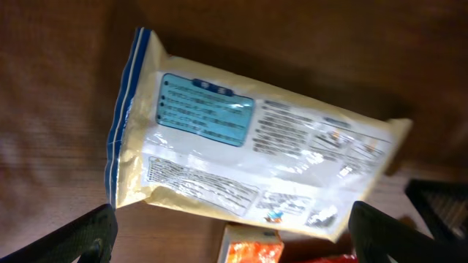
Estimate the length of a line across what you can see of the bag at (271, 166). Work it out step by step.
True size ~ 20.5 cm
Edge pixels: (114, 112), (362, 198)
Apparent size = sqrt((362 - 114)**2 + (198 - 112)**2) = 262 px
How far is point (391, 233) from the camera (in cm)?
7.1
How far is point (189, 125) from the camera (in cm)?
15.3
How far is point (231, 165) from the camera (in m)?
0.169
